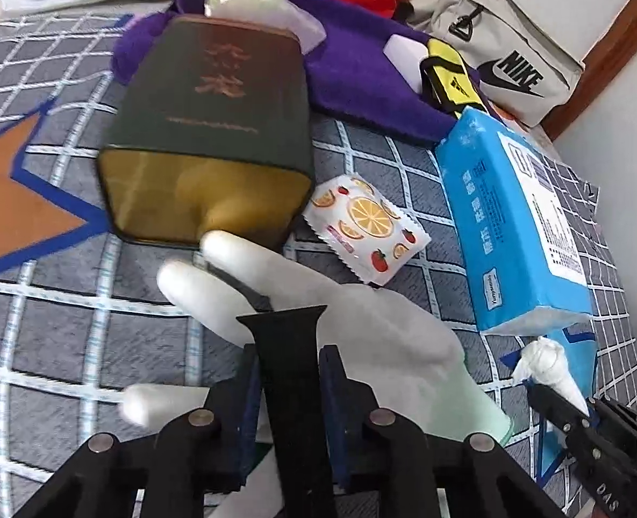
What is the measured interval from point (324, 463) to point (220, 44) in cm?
18.1

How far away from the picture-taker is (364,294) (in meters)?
0.145

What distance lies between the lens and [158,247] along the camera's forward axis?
0.138 metres

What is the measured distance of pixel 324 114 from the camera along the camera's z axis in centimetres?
22.6

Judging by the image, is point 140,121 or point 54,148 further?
point 54,148

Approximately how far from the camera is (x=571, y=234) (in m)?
0.194

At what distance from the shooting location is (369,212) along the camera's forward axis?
186 mm

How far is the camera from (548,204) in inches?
7.59

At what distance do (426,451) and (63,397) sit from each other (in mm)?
128

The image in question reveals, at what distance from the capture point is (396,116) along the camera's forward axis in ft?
0.738

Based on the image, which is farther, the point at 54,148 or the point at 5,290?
the point at 54,148

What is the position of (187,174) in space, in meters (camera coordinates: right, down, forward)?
(-0.043, -0.029, 0.102)

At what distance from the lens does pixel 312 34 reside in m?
0.245

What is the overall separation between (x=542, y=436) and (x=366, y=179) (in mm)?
226

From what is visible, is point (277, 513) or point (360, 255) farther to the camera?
point (360, 255)

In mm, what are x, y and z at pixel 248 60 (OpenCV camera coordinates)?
(-30, -91, 128)

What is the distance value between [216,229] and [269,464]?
0.315 ft
